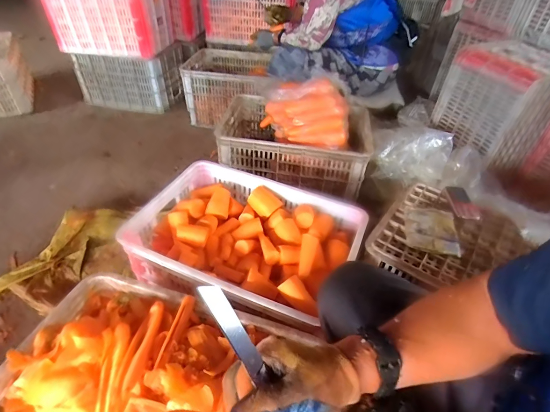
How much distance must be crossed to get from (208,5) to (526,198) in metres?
1.774

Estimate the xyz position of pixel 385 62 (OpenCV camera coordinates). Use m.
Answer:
(0.443, -0.577, 1.327)

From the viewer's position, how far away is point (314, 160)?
109.5 centimetres

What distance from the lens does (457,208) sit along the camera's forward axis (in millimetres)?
843

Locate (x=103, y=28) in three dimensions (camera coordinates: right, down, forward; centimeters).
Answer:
(-80.5, -83.4, 155.4)

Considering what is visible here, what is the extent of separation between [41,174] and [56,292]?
2.188ft

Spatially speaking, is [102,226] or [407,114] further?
[407,114]

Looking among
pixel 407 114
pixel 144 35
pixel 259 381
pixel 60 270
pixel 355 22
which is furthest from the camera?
pixel 144 35

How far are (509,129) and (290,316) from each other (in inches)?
41.54

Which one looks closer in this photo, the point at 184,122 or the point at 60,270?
the point at 60,270

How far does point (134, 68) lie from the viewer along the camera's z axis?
1.681m

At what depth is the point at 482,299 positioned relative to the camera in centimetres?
36.8

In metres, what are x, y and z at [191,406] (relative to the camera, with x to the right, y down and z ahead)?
(-0.116, 0.279, 0.459)

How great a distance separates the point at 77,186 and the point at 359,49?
1.234 metres

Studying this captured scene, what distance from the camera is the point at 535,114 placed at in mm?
1094

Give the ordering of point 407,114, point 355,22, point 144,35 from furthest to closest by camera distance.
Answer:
point 144,35, point 407,114, point 355,22

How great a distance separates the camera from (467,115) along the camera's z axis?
129.5cm

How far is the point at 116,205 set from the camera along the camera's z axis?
1305 mm

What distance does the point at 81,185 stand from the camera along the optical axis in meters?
1.341

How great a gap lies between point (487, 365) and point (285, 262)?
452 millimetres

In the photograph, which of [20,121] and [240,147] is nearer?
[240,147]

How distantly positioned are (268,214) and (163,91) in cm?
126.0

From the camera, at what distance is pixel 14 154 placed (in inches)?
62.05
